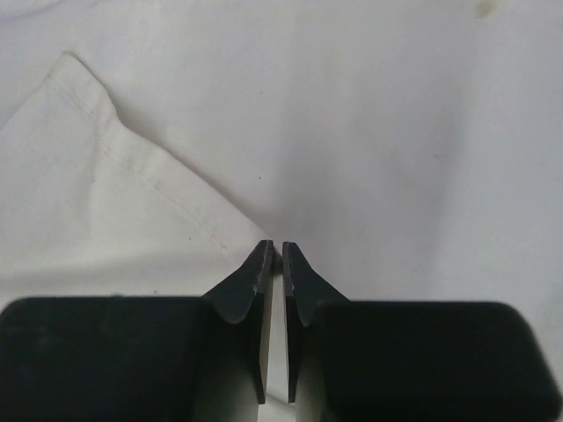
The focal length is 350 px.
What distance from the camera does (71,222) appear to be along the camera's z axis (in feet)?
0.637

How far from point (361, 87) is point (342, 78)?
0.010 meters

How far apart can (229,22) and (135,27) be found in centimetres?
5.5

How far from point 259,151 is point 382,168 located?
0.198ft

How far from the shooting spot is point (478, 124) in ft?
0.510

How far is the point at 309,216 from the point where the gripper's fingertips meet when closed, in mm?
29

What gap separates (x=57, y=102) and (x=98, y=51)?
0.124 feet

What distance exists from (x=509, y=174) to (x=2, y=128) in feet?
0.906

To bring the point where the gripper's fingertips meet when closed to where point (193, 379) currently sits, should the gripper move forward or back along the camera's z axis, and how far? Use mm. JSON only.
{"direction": "back", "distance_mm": 110}

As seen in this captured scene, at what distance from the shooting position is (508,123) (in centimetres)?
15.3

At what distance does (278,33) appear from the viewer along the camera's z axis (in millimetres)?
173

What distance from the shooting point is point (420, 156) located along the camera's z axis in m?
0.160

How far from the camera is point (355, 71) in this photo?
0.545 feet

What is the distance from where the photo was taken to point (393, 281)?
0.530 feet

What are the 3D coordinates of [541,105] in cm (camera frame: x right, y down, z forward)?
(11.4, -4.7, 15.1)

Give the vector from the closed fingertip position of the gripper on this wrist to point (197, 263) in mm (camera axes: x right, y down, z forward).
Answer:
(-40, 9, 24)

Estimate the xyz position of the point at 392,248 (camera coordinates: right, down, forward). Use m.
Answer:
(0.052, 0.018, 0.162)

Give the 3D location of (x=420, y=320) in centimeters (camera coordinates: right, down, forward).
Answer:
(1.4, 1.1, 3.4)

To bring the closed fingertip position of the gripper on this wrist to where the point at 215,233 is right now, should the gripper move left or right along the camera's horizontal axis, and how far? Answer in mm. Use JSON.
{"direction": "left", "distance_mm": 31}

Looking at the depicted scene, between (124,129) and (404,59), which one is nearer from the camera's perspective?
(404,59)

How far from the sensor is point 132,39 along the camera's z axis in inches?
7.43

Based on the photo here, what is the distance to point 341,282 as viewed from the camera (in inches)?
6.55

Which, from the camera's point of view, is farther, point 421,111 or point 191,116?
point 191,116

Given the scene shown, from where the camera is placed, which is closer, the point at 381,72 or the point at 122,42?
the point at 381,72

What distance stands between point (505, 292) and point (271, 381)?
4.53 inches
